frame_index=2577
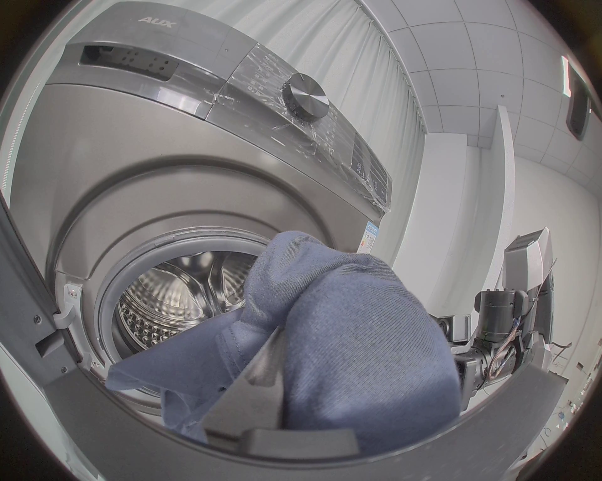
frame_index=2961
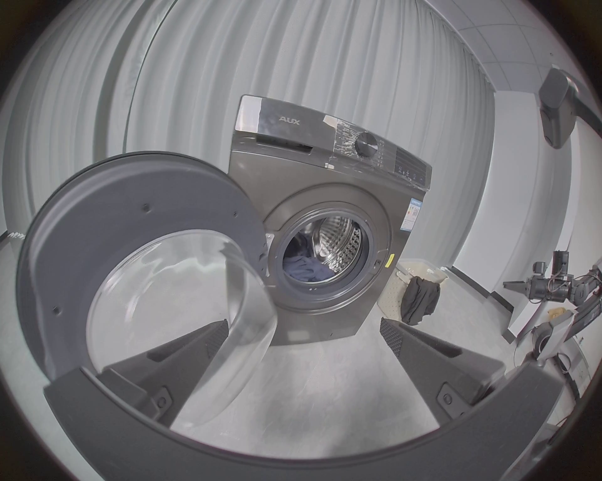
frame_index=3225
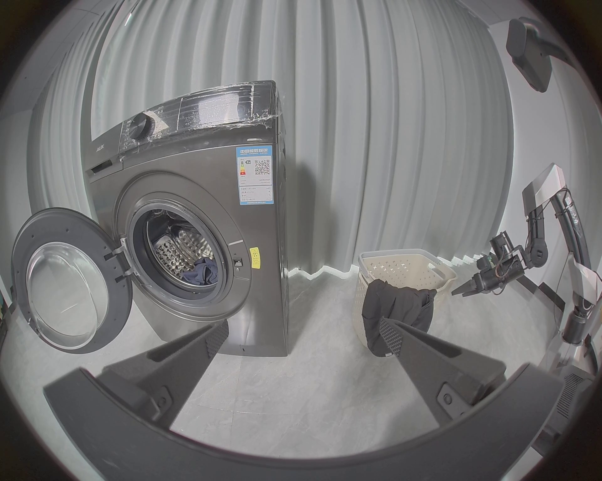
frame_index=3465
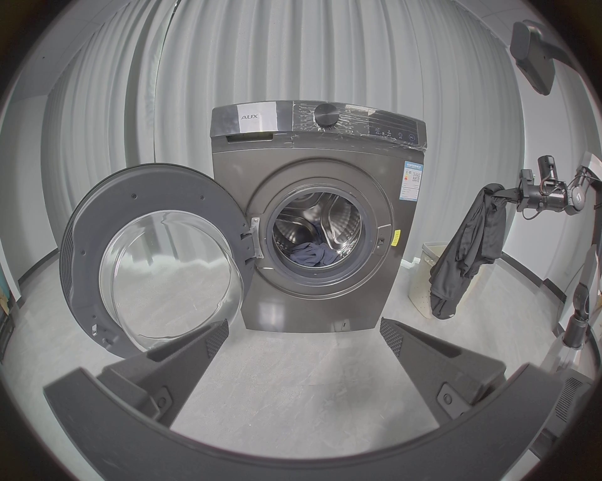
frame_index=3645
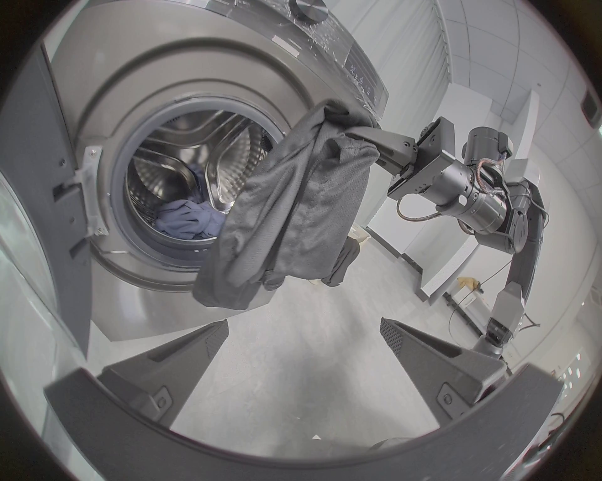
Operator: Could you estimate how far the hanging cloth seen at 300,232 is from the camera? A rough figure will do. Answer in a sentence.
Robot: I'd say 155 mm.
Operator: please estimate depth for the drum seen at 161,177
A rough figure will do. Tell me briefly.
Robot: Somewhere near 374 mm.
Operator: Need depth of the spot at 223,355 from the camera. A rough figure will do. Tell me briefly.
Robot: Approximately 427 mm.
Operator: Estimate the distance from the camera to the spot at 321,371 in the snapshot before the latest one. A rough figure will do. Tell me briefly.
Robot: Maybe 516 mm.
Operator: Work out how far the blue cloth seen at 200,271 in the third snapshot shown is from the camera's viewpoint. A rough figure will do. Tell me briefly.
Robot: Roughly 494 mm.
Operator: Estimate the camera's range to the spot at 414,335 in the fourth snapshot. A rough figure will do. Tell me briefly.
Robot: Roughly 63 mm.
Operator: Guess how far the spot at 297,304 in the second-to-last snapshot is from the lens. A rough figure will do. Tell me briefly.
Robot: 581 mm from the camera.
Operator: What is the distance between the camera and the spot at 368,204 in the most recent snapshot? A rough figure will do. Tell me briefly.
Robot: 2013 mm or so.
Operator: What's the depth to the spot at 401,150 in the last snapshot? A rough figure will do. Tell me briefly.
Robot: Roughly 138 mm.
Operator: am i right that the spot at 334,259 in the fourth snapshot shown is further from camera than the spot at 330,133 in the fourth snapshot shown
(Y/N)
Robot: Y
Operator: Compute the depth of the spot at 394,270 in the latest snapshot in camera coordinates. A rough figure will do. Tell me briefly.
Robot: About 1795 mm.
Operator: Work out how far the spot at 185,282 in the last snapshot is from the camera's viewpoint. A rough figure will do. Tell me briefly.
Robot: Around 306 mm.
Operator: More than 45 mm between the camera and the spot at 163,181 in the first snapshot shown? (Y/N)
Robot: Y
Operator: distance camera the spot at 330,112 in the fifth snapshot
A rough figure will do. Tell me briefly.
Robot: Estimated at 132 mm.
